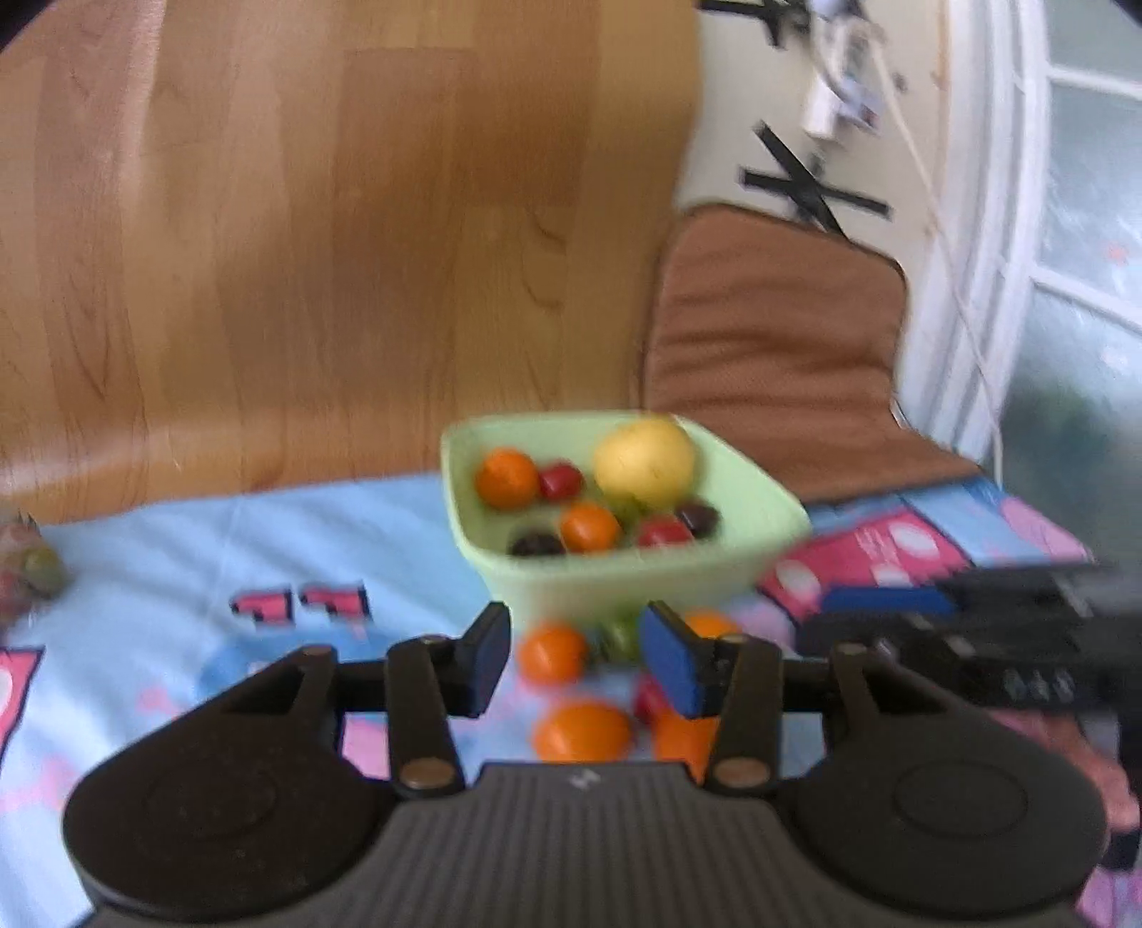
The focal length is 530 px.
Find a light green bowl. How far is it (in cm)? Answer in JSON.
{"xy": [629, 572], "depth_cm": 21.1}
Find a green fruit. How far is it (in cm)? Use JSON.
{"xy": [619, 637], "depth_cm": 21.6}
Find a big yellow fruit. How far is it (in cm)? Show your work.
Position in the image: (644, 461)
Edge pixels: (596, 447), (699, 476)
Size in the image = √((699 − 596)² + (476 − 447)²) = 107 px
True size ≈ 6.6 cm
Depth = focal length × true size ÷ size in the image = 530 × 6.6 ÷ 107 = 32.7 cm
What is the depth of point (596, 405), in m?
0.472
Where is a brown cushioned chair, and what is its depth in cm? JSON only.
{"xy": [779, 357], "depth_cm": 49.8}
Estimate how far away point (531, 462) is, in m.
0.330
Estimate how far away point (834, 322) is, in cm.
50.4
